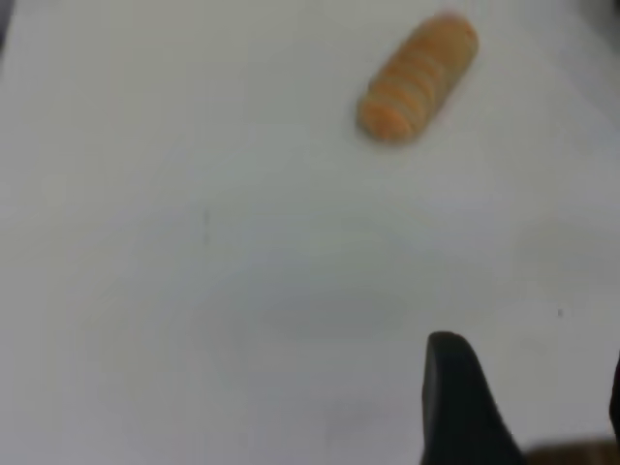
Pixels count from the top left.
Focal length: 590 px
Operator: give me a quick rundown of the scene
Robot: A mostly empty whitish surface with a golden-brown, bread-like loaf near the top, right of center. A black gripper finger comes in from the bottom right, with a bit of something brown at the bottom edge next to it. The image is blurry, and the dark bits at the top corners aren't identifiable.
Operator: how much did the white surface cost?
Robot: Can't tell from a photo.
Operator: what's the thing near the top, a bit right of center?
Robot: A small bread loaf, real or toy.
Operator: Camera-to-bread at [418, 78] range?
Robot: 52.2 centimetres
